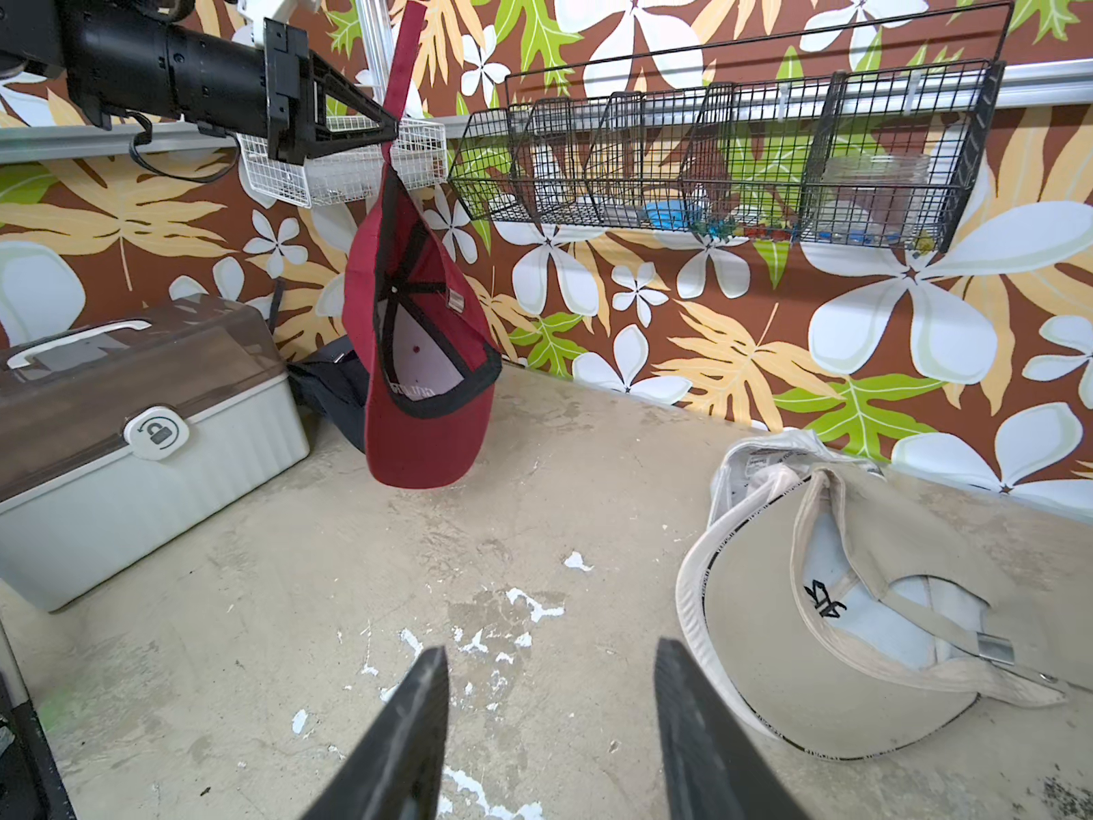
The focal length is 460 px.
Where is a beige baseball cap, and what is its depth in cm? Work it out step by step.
Pixel: (867, 622)
Endpoints: (706, 649), (997, 566)
Span in the image = √((997 − 706)² + (649 − 566)²) = 303 px
True span ≈ 23.9 cm
Distance from the camera = focal length × true span / span in the image = 460 × 23.9 / 303 = 36.3 cm
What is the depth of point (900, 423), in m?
0.590
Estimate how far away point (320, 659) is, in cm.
42.1
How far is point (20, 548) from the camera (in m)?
0.448
